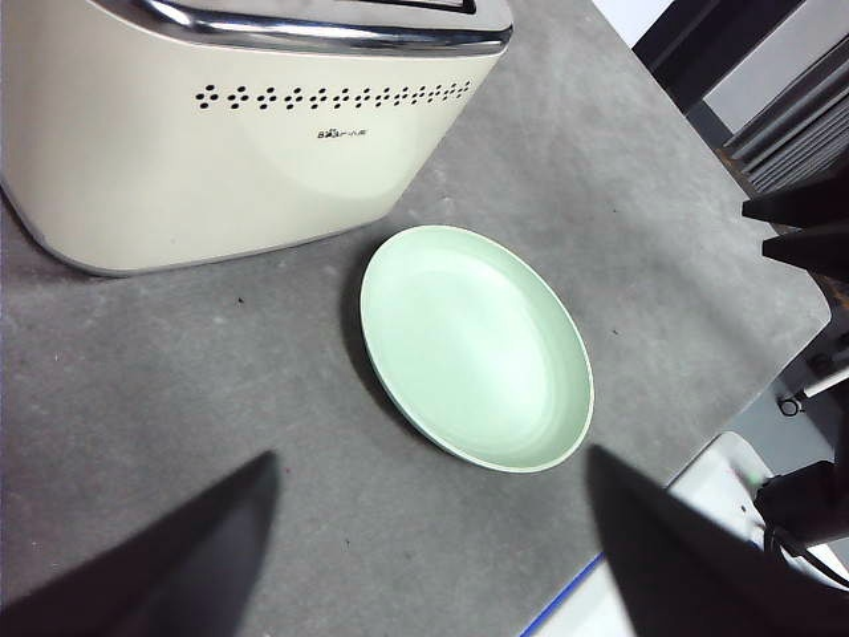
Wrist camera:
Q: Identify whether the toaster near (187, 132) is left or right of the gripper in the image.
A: In the photo, the toaster near (187, 132) is found to the left of the gripper.
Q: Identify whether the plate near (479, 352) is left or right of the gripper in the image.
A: In the photo, the plate near (479, 352) is found to the right of the gripper.
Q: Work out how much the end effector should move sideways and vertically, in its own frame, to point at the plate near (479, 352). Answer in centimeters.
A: In the tool frame, pointing the fingers straight at the plate near (479, 352) calls for a shift of 3.4cm right and 11.4cm down.
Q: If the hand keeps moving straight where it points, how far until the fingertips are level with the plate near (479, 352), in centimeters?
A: Along the gripper's pointing direction, the plate near (479, 352) lies ahead of the fingertips by 31.8cm.
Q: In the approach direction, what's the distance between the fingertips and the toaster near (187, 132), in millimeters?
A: Only counting the approach direction, the toaster near (187, 132) is forward of the fingertip plane by 162mm.
